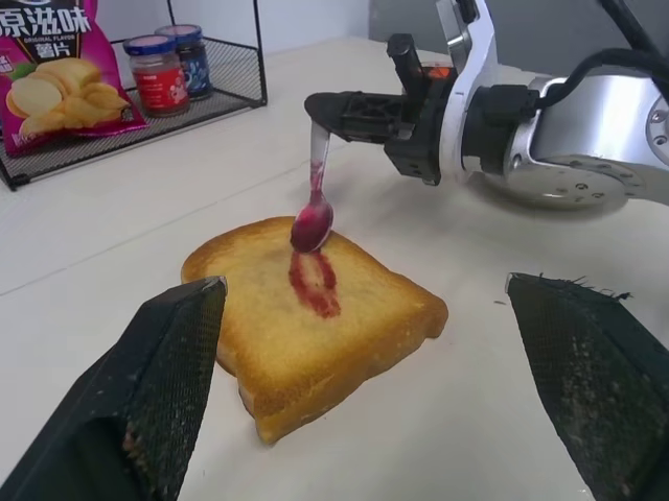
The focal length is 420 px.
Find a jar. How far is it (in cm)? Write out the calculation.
Position in the image: (154, 60)
Edge pixels: (147, 35), (168, 116)
Size in the image = sqrt((168 - 147)^2 + (116 - 35)^2) = 84 px
Physical size: about 9.3 cm
Depth = focal length * physical size / size in the image = 420 * 9.3 / 84 = 46.5 cm
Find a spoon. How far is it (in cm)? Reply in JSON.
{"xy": [312, 224], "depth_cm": 25.4}
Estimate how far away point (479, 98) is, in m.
0.209
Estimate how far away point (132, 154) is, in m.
0.423
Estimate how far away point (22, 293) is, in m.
0.258
